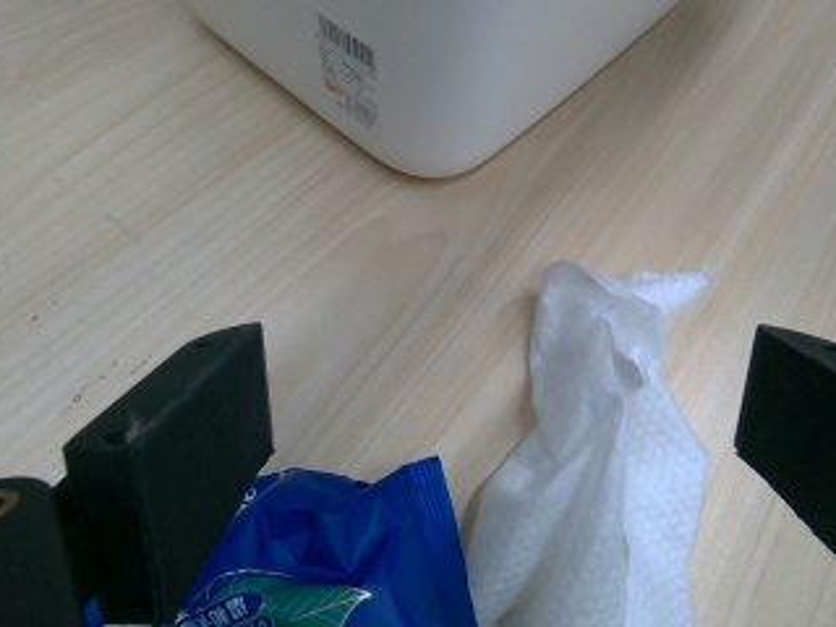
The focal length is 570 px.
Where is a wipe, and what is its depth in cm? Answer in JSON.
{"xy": [583, 536], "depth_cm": 15.9}
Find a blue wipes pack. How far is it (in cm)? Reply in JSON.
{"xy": [338, 555], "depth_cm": 11.7}
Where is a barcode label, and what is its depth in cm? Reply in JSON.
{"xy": [333, 32], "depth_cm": 18.4}
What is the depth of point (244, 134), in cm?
23.4
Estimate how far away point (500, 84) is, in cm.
19.0
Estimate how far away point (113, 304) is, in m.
0.194
